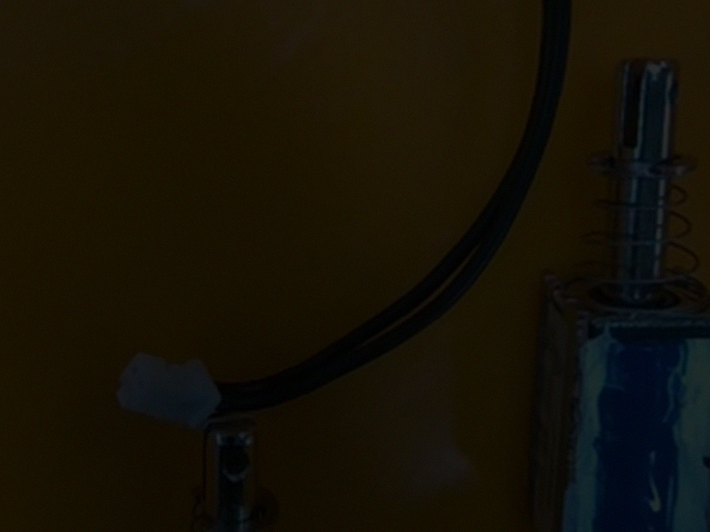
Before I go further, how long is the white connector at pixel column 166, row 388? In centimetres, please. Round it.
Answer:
1
